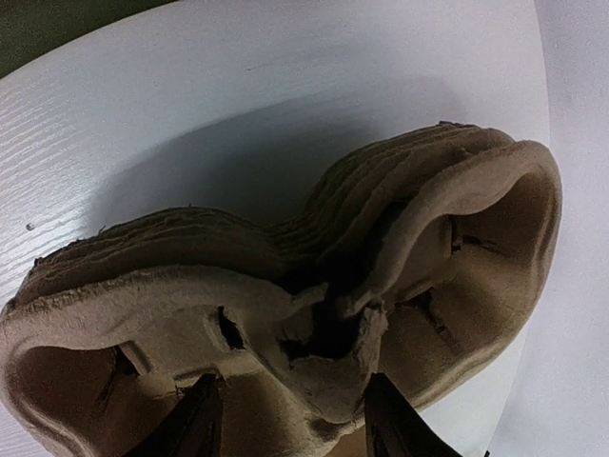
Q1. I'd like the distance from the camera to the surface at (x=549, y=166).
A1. It's roughly 89mm from the lens.

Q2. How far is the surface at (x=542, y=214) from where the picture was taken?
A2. Maybe 103mm.

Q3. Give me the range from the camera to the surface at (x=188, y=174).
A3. Its depth is about 134mm.

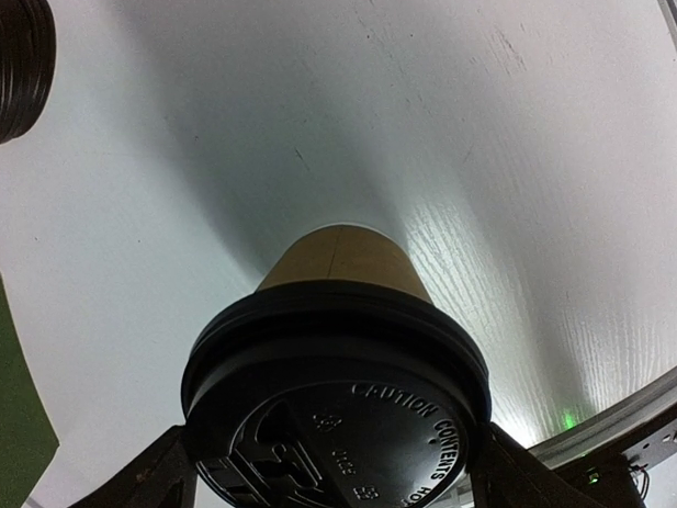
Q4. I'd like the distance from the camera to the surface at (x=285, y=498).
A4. It's roughly 90mm from the lens.

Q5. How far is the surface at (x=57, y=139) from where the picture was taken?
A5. Maybe 157mm.

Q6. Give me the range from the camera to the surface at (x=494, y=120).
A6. Its depth is about 143mm.

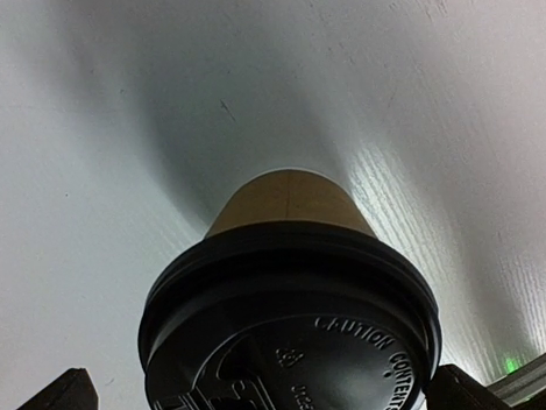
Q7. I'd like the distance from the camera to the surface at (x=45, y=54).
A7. It's roughly 159mm from the lens.

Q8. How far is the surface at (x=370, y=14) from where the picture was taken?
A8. Maybe 148mm.

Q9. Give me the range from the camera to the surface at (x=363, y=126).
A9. Its depth is about 168mm.

